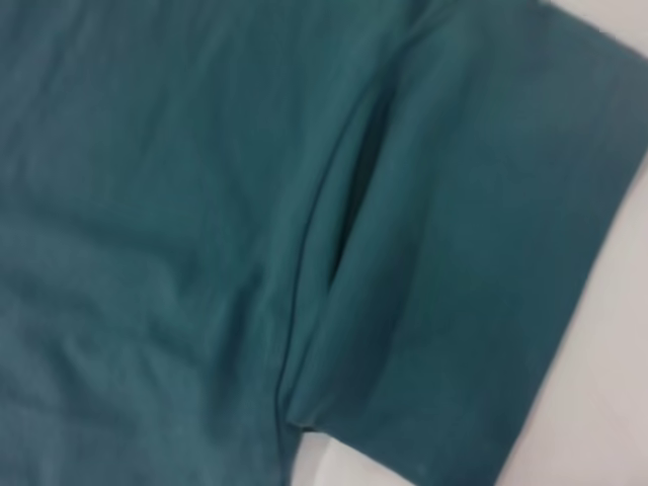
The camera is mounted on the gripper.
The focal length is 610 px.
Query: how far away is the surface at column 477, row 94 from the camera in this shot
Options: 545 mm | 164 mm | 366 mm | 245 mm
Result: 245 mm
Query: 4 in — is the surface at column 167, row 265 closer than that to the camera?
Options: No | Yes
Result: No
